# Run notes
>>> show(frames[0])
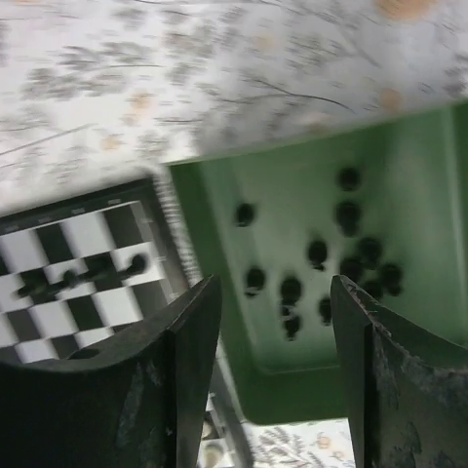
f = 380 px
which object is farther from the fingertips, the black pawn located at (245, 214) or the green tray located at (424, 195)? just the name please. The green tray.
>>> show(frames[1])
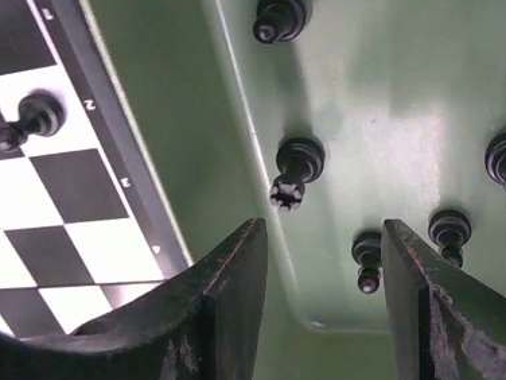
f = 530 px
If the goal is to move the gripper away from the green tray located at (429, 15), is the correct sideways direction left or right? Left.
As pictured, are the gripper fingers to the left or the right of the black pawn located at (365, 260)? Left.
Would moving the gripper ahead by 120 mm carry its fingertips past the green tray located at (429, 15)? Yes.
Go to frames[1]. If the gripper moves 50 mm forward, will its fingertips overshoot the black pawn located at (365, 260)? Yes.
